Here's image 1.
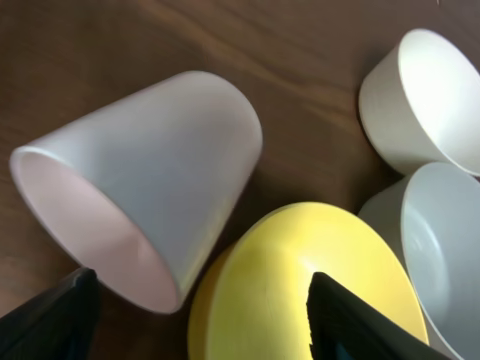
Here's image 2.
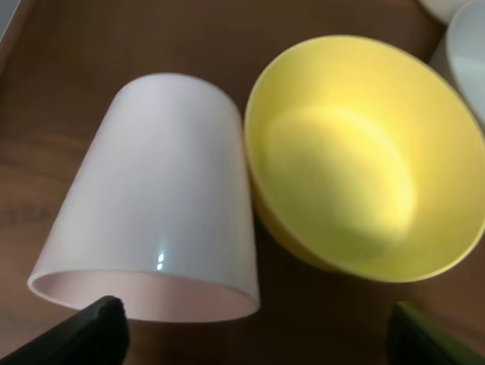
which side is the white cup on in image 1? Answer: right
